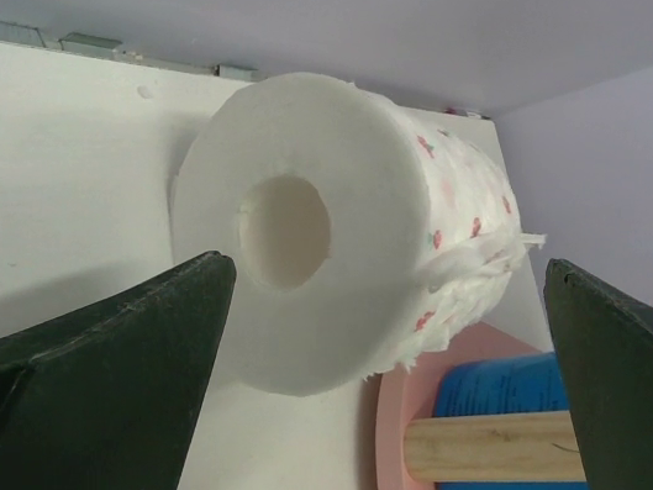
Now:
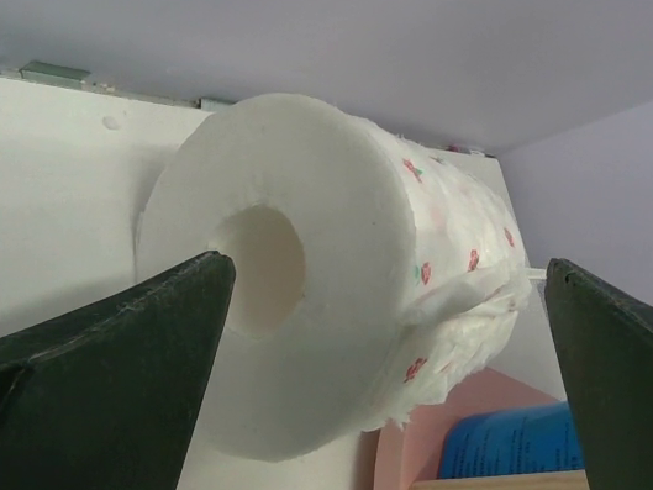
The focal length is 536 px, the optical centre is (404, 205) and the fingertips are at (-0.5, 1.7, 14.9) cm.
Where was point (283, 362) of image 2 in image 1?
[309, 312]
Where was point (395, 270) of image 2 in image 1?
[411, 237]
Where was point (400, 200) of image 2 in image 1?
[417, 176]
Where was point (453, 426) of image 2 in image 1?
[449, 371]
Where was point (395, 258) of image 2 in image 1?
[411, 226]
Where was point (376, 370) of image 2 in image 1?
[391, 322]
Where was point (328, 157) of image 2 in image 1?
[352, 134]
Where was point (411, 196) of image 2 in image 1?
[426, 172]
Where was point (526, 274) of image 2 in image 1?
[520, 239]
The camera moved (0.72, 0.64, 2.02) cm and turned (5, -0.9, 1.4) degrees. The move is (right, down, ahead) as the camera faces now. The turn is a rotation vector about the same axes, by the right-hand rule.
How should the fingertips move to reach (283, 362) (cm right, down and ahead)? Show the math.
Match in image 1: (309, 312)
Lens distortion: small
With the camera's turn undone = (309, 312) rotated by (-5, 0.9, -1.4) degrees = (319, 364)
Disparity in x = 319 - 283 = 36 px
Pixels from centre = 319 - 404 = -85 px
Depth = (focal length · move right - pixels from centre · move ahead) / disparity = (536 · 0.72 - (-85) · 2.02) / 36 = (385.92 - (-171.7)) / 36 = 557.62 / 36 = 15.5 cm
Right of the camera = (x - centre x) · depth / focal length = (283 - 404) · 15.5 / 536 = -3.5 cm
Down from the camera = (y - centre y) · depth / focal length = (362 - 205) · 15.5 / 536 = 4.5 cm
From the fingertips = (right, down, depth) - fingertips = (-3.5, 4.5, 15.5) - (-0.5, 1.7, 14.9) = (-3.0, 2.8, 0.6) cm
Between the fingers? no
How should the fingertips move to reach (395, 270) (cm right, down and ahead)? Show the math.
Match in image 1: (411, 237)
Lens distortion: small
With the camera's turn undone = (411, 237) rotated by (-5, 0.9, -1.4) degrees = (421, 284)
Disparity in x = 421 - 395 = 26 px
Pixels from centre = 421 - 404 = 17 px
Depth = (focal length · move right - pixels from centre · move ahead) / disparity = (536 · 0.72 - 17 · 2.02) / 26 = (385.92 - 34.34) / 26 = 351.58 / 26 = 13.5 cm
Right of the camera = (x - centre x) · depth / focal length = (395 - 404) · 13.5 / 536 = -0.2 cm
Down from the camera = (y - centre y) · depth / focal length = (270 - 205) · 13.5 / 536 = 1.6 cm
From the fingertips = (right, down, depth) - fingertips = (-0.2, 1.6, 13.5) - (-0.5, 1.7, 14.9) = (0.3, -0.1, -1.4) cm
Between the fingers? maybe
